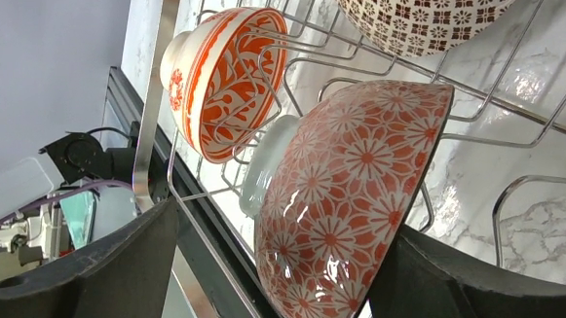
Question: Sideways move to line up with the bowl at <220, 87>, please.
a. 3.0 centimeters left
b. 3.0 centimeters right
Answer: a

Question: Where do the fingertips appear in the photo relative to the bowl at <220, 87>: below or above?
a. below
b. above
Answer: a

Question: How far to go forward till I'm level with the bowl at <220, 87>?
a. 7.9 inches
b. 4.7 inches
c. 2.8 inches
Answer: b

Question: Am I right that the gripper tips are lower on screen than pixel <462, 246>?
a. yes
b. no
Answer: b

